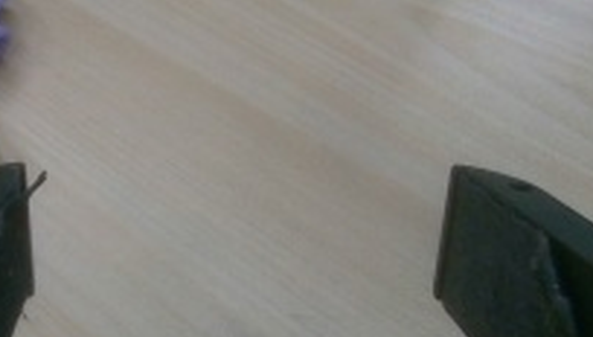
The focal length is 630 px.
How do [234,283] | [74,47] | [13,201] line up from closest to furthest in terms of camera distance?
[13,201], [234,283], [74,47]

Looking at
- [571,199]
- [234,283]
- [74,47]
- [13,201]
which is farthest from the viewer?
[74,47]

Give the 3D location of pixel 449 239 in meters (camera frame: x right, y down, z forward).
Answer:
(0.023, 0.011, 0.105)

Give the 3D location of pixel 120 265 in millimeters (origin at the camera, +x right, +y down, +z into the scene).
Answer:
(-46, 26, 160)

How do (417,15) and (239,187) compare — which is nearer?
(239,187)

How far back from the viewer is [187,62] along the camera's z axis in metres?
0.20

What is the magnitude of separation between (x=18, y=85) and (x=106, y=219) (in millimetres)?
61

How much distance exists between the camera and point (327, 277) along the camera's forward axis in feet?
0.54

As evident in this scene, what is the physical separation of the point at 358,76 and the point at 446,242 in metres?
0.10

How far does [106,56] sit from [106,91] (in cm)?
1.5

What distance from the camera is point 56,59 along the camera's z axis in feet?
0.65

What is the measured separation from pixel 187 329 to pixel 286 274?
29mm

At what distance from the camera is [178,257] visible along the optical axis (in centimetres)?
16.3

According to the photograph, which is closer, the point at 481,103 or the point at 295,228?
the point at 295,228

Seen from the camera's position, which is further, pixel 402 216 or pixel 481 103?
pixel 481 103

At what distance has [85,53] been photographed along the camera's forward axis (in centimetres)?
20.1

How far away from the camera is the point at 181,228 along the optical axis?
168 millimetres

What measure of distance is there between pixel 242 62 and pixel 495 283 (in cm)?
12.8

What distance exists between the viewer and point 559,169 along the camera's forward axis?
7.37 inches

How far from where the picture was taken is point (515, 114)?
0.647ft

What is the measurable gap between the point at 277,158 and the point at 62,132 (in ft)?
0.21

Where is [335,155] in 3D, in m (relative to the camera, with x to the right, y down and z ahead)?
(0.010, -0.004, 0.185)

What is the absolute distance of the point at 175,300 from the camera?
0.514 feet
